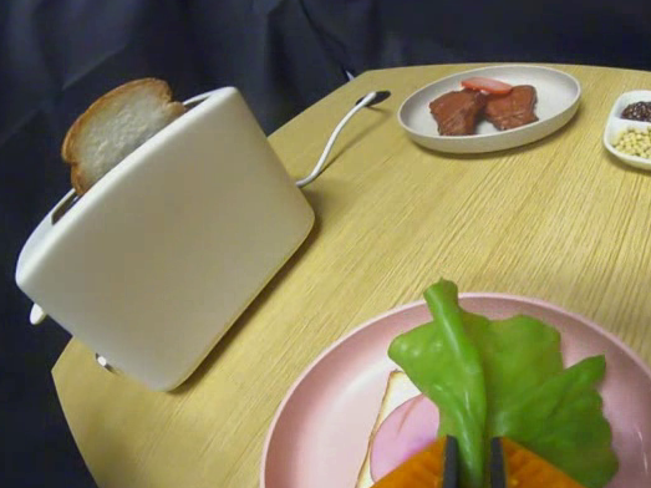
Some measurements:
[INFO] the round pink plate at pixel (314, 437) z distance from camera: 20.1 cm
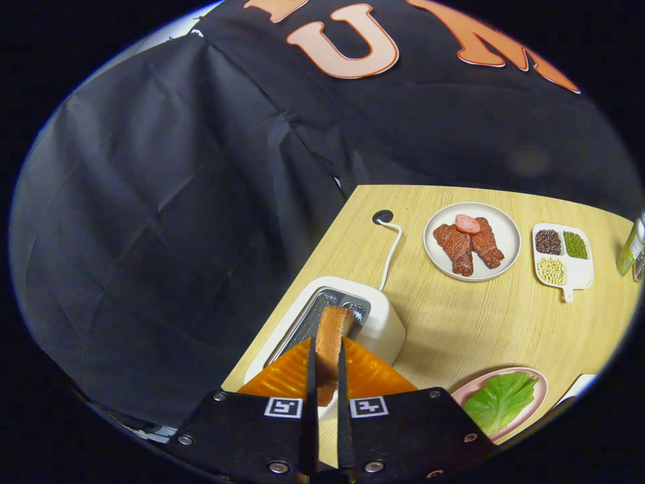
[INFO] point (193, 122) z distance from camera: 54.6 cm
